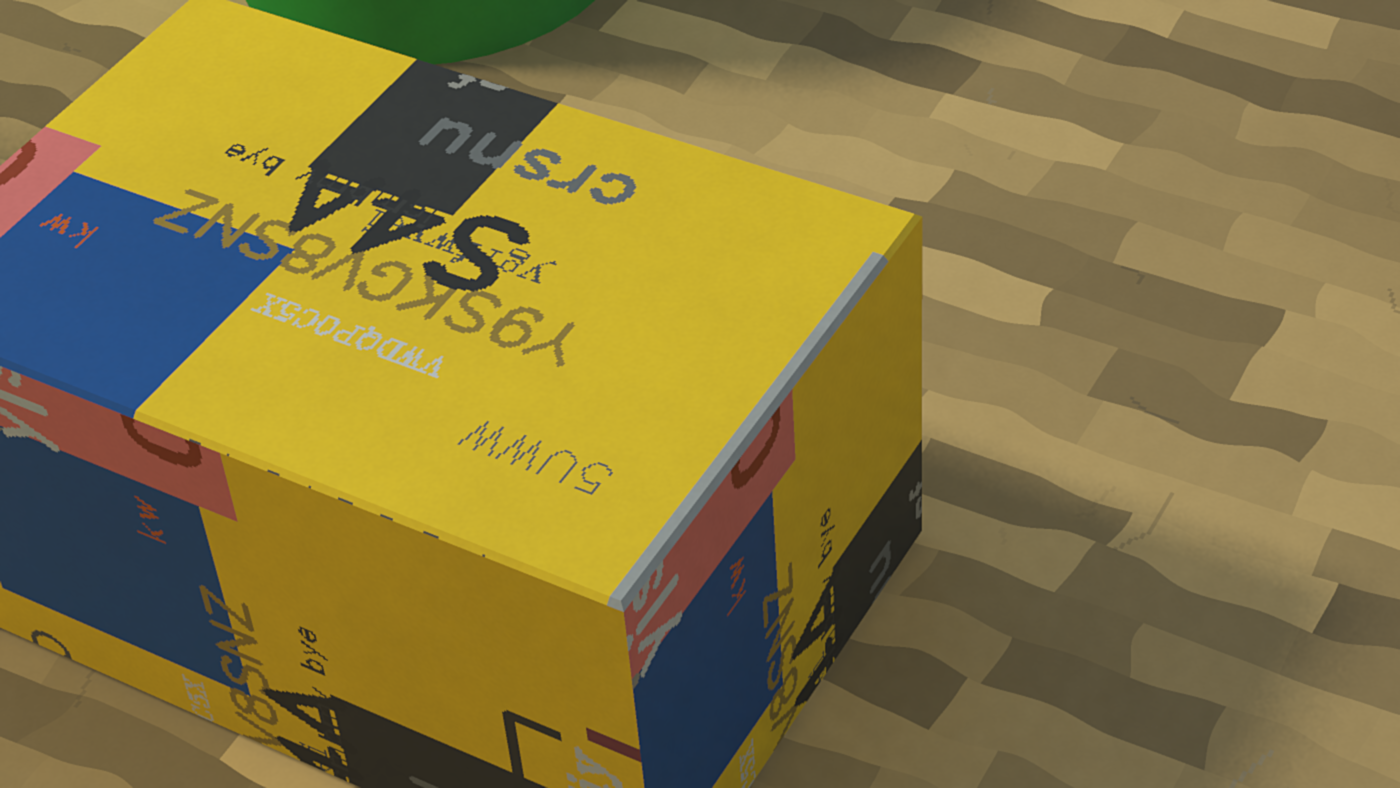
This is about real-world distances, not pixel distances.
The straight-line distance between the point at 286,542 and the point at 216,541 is 14 mm.
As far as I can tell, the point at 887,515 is 390 mm from the camera.
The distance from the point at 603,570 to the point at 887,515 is 82 mm.
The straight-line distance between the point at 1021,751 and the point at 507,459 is 93 mm.
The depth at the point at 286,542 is 344 mm.
